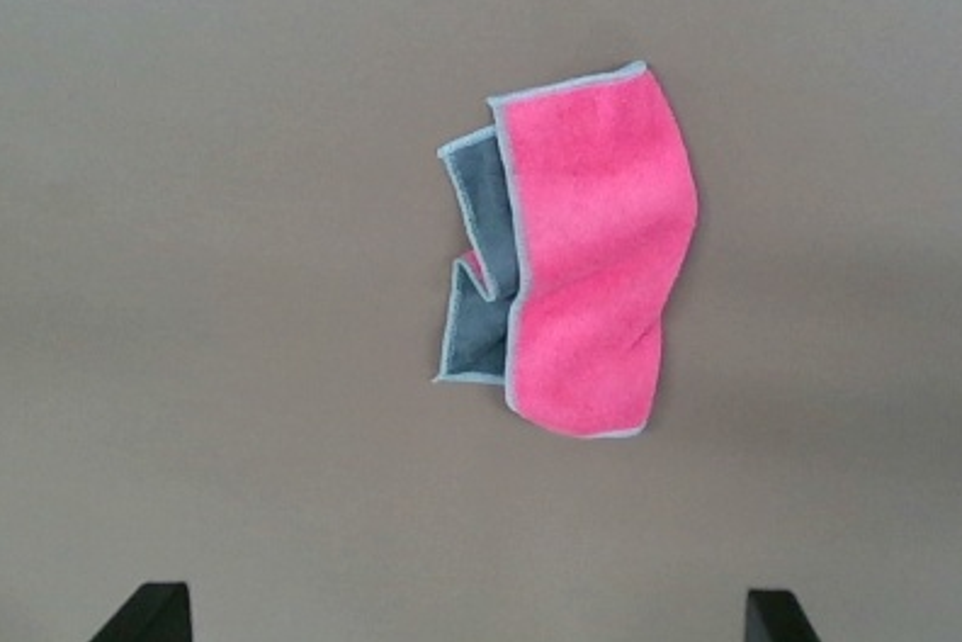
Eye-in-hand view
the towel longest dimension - 21 centimetres.
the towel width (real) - 13 centimetres.
